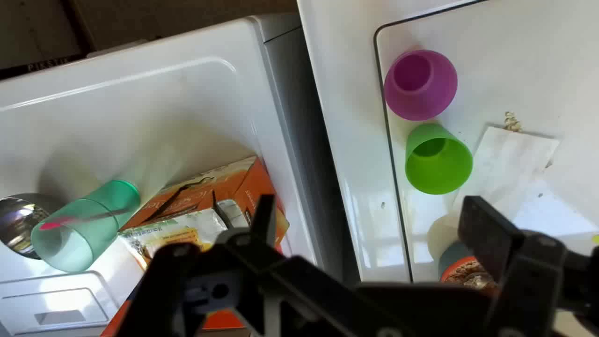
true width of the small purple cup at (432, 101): 87 mm
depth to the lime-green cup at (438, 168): 452 mm
